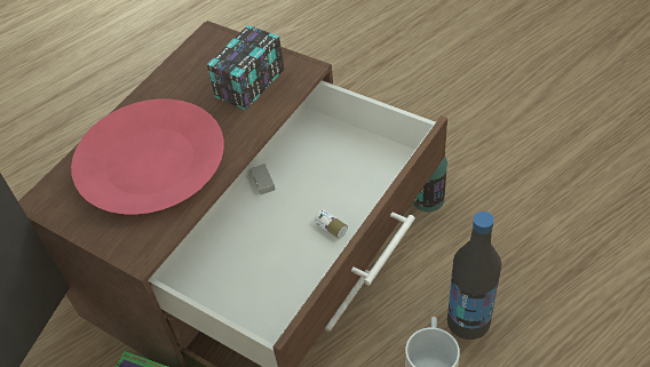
### Find the distance between the battery at (331, 224) and the camera.
Seen from the camera, the battery at (331, 224) lies at a depth of 4.1 feet.

### Check if the point at (532, 34) is closer to camera than the point at (1, 361).
no

### How far is the point at (261, 188) from where the picture was taken?
Seen from the camera, the point at (261, 188) lies at a depth of 4.3 feet.

### Find the depth of the plate at (147, 157).
Along the camera's viewing axis, the plate at (147, 157) is 4.1 feet out.

### Give me the direct distance from the point at (189, 89) to the battery at (331, 224).
The estimated distance from the battery at (331, 224) to the point at (189, 89) is 1.2 feet.

